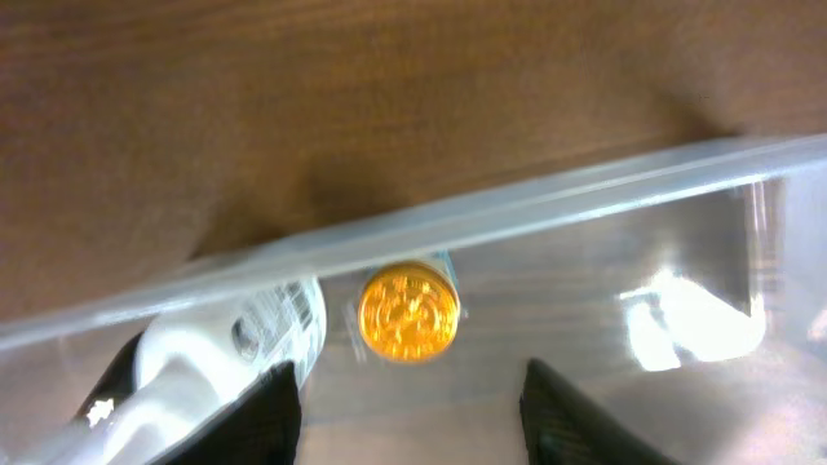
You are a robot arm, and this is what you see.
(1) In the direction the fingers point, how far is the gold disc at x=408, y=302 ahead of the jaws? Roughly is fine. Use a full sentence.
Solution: Projected onto the approach axis, the distance from the fingertips to the gold disc at x=408, y=302 comes to 7 cm.
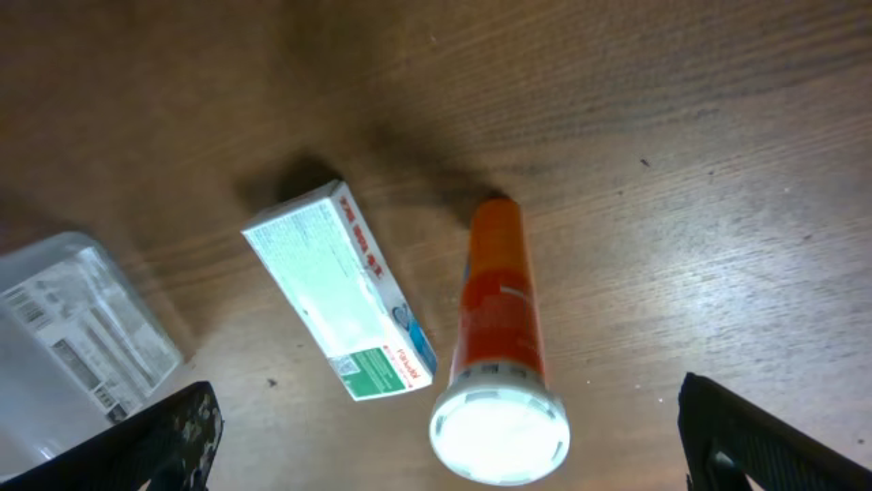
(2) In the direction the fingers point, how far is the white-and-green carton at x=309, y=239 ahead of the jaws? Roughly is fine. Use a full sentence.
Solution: Projected onto the approach axis, the distance from the fingertips to the white-and-green carton at x=309, y=239 comes to 12 cm.
